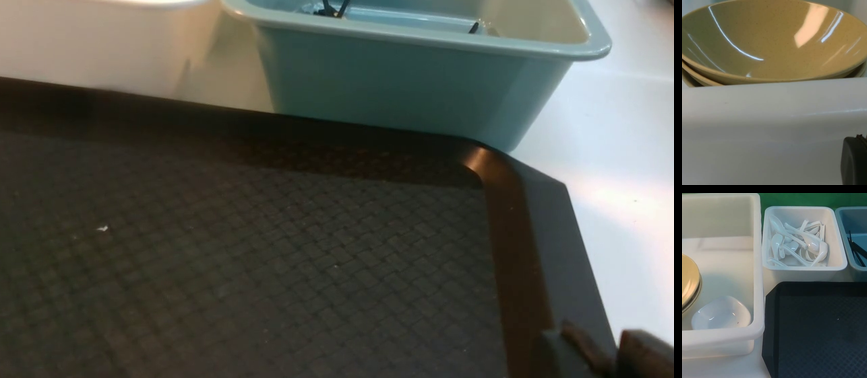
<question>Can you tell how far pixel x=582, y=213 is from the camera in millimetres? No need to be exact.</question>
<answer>370 mm</answer>
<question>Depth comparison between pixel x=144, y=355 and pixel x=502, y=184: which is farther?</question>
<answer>Pixel x=502, y=184</answer>
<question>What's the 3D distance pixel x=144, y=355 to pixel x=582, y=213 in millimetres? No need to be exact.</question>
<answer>262 mm</answer>
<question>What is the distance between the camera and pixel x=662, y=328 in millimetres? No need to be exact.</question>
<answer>299 mm</answer>
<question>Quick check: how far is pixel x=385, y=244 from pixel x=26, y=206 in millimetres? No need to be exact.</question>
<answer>196 mm</answer>
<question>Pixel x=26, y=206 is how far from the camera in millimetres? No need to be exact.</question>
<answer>342 mm</answer>
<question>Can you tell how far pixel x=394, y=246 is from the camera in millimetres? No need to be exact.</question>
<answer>333 mm</answer>
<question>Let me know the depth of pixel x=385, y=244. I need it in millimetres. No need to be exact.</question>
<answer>334 mm</answer>
